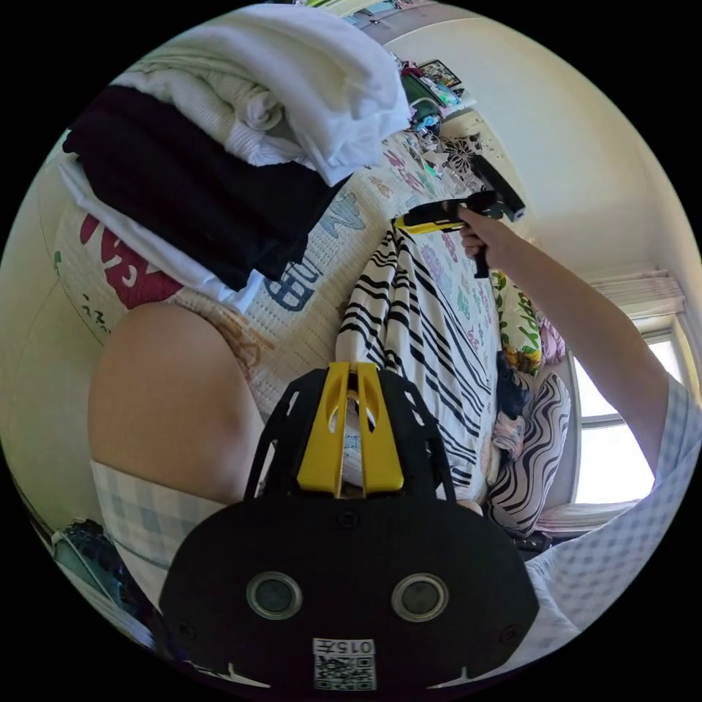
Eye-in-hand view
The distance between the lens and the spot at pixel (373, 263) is 31.9 centimetres.
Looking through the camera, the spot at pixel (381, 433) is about 7.8 centimetres away.
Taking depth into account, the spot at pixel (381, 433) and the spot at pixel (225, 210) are 16.2 centimetres apart.
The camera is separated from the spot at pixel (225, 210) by 9.9 centimetres.
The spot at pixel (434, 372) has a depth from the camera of 40.1 centimetres.
